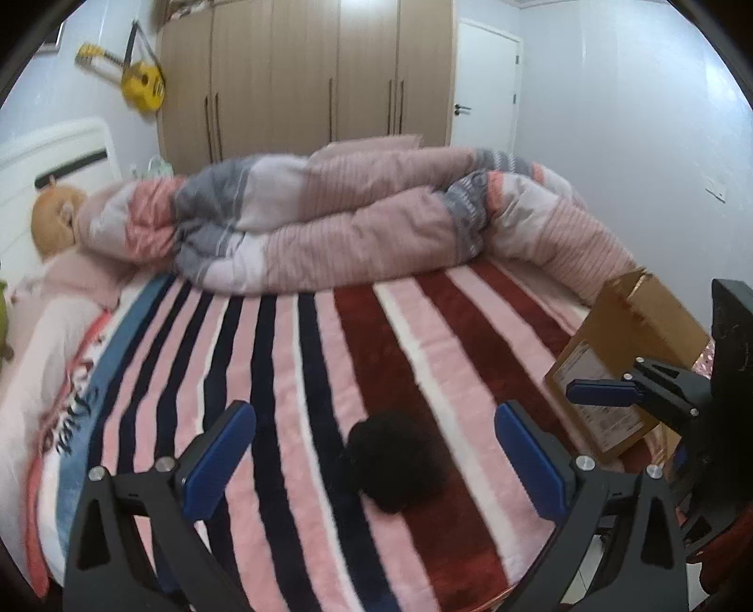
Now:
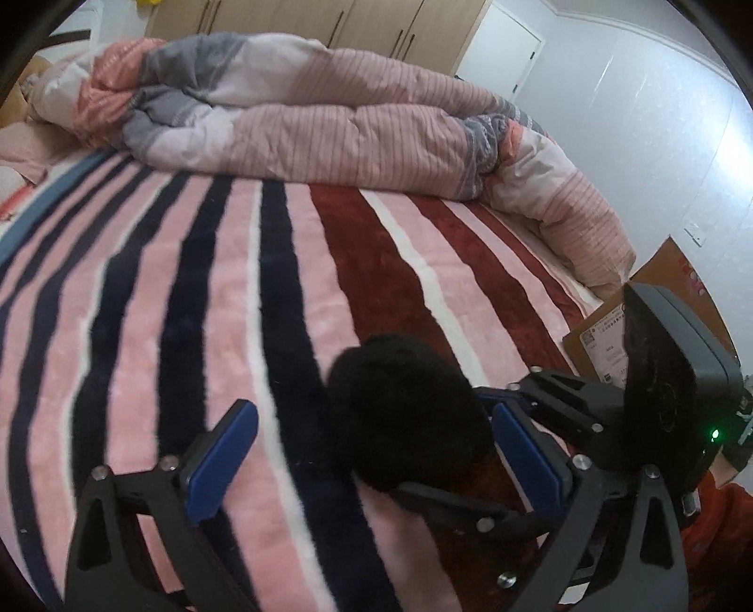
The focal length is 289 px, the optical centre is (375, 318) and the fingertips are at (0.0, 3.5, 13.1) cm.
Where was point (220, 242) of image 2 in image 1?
[276, 360]
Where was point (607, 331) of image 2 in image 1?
[572, 368]
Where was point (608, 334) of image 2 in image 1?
[573, 371]
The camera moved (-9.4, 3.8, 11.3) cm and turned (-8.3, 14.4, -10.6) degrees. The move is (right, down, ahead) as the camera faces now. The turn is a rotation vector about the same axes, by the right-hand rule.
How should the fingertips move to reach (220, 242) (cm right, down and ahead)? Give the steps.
Match in image 1: (276, 360)
Lens distortion: too large to triangulate
Depth by eye ~ 22.5 cm
Right of the camera ~ -13.8 cm
Down from the camera ~ -6.8 cm
From the fingertips = (right, down, depth) - fingertips = (-13.8, -6.8, 22.5) - (0.0, 3.5, 13.1) = (-13.8, -10.3, 9.4) cm
Between the fingers? no
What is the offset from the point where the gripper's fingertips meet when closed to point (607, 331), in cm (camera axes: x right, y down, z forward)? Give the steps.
Match in image 1: (572, 368)
Lens distortion: too large to triangulate
Depth by eye ~ 22.9 cm
Right of the camera ~ 24.2 cm
Down from the camera ~ 1.3 cm
From the fingertips = (right, down, depth) - fingertips = (24.2, 1.3, 22.9) - (0.0, 3.5, 13.1) = (24.2, -2.2, 9.8) cm
Between the fingers? no
